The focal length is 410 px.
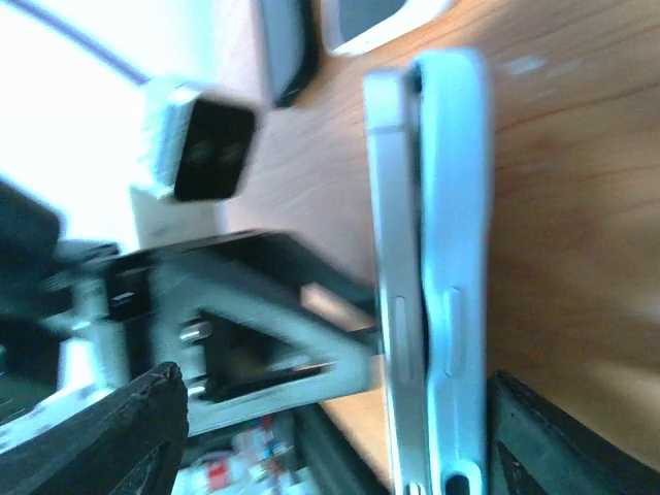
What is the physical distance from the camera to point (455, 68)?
7.4 cm

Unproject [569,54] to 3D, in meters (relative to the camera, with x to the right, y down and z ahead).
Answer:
(0.053, -0.043, 0.089)

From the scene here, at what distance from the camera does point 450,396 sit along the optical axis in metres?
0.085

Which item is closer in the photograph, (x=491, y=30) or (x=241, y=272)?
(x=491, y=30)

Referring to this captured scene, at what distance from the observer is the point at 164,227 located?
173mm

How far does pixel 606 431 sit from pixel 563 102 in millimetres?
75

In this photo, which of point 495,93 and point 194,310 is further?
point 194,310

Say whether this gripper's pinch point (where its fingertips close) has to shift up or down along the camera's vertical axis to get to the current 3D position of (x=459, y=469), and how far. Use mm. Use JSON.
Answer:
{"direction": "down", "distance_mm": 17}

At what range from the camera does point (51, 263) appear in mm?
182

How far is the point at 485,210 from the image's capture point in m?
0.078

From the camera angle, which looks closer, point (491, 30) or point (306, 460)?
point (491, 30)

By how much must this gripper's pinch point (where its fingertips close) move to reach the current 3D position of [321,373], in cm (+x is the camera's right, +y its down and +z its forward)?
(-0.4, 0.9, 3.5)

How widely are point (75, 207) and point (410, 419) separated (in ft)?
2.095

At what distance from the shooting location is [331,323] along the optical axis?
0.131 metres

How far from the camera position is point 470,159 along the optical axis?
76 millimetres

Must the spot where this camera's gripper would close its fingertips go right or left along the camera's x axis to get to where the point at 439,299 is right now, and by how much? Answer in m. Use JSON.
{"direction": "right", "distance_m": 0.021}

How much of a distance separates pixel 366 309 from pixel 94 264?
0.103m

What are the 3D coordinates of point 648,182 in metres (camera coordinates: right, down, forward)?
(0.062, -0.012, 0.077)

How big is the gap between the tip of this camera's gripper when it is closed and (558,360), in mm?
56

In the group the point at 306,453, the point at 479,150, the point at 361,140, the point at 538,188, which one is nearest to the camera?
the point at 479,150

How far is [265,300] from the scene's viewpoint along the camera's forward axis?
132 millimetres

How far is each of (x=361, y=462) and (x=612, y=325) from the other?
17.9 centimetres

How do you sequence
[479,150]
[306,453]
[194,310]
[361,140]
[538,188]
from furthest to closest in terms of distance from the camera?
[306,453], [361,140], [194,310], [538,188], [479,150]

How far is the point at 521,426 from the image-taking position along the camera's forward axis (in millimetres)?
75

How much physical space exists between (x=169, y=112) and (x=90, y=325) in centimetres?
8.2

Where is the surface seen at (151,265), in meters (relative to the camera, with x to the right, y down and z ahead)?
(-0.068, 0.008, 0.153)

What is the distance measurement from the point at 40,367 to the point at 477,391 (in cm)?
22.5
